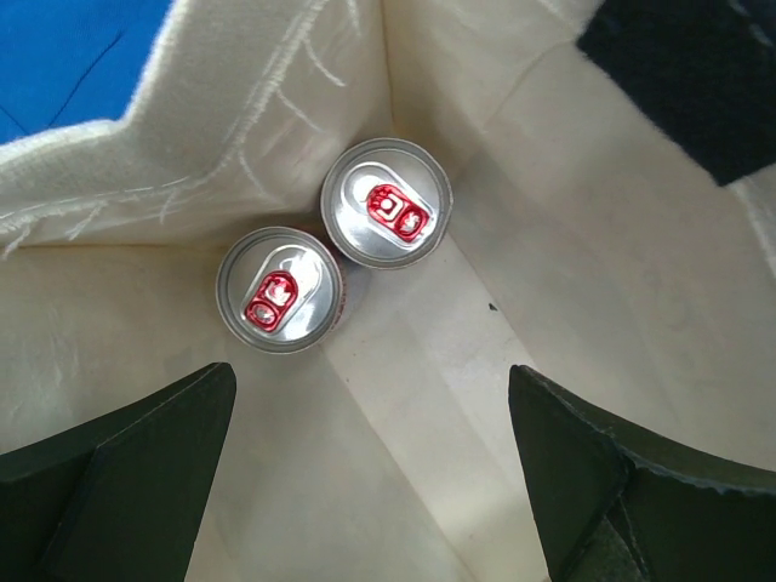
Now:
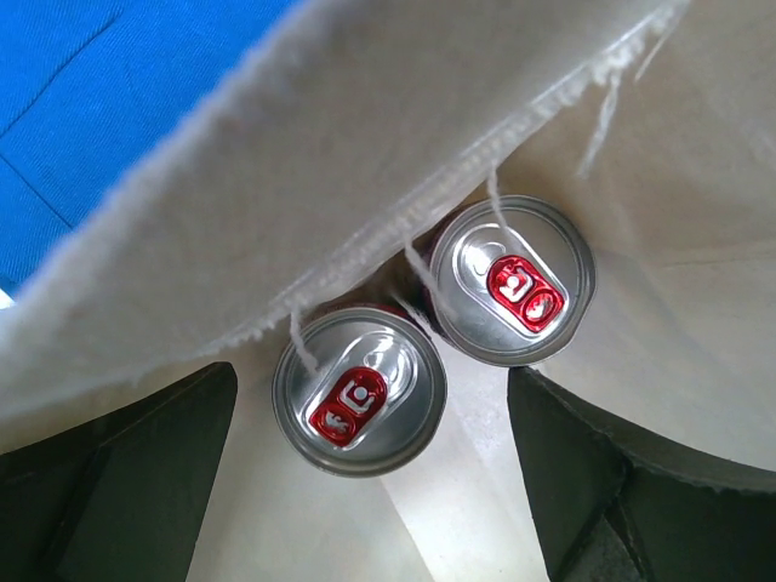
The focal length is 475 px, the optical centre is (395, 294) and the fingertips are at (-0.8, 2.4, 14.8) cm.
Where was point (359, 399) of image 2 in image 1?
[279, 295]
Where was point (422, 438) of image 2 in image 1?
[328, 320]
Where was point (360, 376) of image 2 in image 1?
[278, 278]
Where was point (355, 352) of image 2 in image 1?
[274, 261]
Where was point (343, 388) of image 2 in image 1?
[266, 287]
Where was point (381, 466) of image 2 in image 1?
[301, 345]
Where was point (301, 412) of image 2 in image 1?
[237, 309]
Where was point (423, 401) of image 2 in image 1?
[327, 294]
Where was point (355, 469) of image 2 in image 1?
[282, 349]
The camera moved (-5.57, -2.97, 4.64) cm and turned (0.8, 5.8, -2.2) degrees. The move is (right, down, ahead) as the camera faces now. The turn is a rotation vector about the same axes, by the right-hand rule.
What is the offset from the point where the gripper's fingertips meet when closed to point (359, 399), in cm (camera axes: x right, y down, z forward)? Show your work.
In image 1: (279, 295)
Lens distortion: small
Without the rotation = (279, 295) rotated by (-0.8, -5.8, 2.2) degrees = (226, 296)
Shift in x = 226 − 359 = -133 px
Pixels from centre = 226 − 395 = -169 px
Depth = (focal length × move right − pixels from centre × move ahead) / shift = (475 × (-5.57) − (-169) × 4.64) / (-133) = (-2645.75 − (-784.16)) / (-133) = -1861.59 / (-133) = 14.0 cm
Right of the camera = (x − centre x) × depth / focal length = (359 − 395) × 14.0 / 475 = -1.1 cm
Down from the camera = (y − centre y) × depth / focal length = (399 − 294) × 14.0 / 475 = 3.1 cm
Offset = (right, down, depth) − fingertips = (-1.1, 3.1, 14.0) − (-0.8, 2.4, 14.8) = (-0.3, 0.7, -0.8) cm
Between the fingers? yes
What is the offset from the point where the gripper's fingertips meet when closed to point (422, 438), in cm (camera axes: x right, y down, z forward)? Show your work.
In image 1: (328, 320)
Lens distortion: small
Without the rotation = (328, 320) rotated by (-0.8, -5.8, 2.2) degrees = (277, 324)
Shift in x = 277 − 422 = -145 px
Pixels from centre = 277 − 395 = -118 px
Depth = (focal length × move right − pixels from centre × move ahead) / shift = (475 × (-5.57) − (-118) × 4.64) / (-145) = (-2645.75 − (-547.52)) / (-145) = -2098.23 / (-145) = 14.5 cm
Right of the camera = (x − centre x) × depth / focal length = (422 − 395) × 14.5 / 475 = 0.8 cm
Down from the camera = (y − centre y) × depth / focal length = (438 − 294) × 14.5 / 475 = 4.4 cm
Offset = (right, down, depth) − fingertips = (0.8, 4.4, 14.5) − (-0.8, 2.4, 14.8) = (1.6, 2.0, -0.3) cm
Between the fingers? maybe
